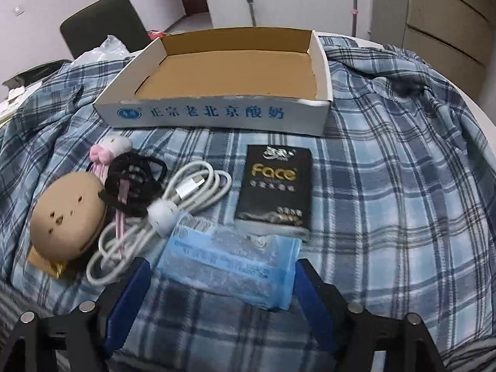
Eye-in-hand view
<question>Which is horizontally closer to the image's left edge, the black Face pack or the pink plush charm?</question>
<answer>the pink plush charm</answer>
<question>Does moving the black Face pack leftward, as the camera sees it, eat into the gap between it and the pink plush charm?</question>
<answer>yes</answer>
